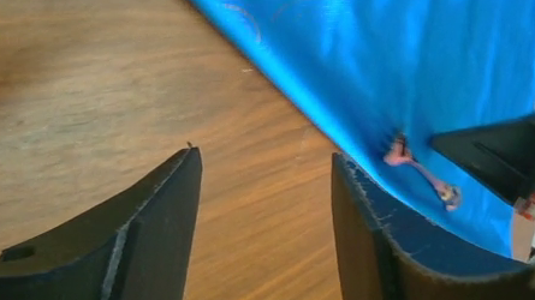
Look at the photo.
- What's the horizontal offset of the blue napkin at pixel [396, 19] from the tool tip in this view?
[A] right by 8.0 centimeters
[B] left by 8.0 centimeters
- A
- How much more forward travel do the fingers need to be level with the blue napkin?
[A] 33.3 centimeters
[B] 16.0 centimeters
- B
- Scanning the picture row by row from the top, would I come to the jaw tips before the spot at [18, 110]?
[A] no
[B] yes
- A
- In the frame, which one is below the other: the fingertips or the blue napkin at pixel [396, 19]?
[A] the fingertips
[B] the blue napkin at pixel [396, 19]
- A
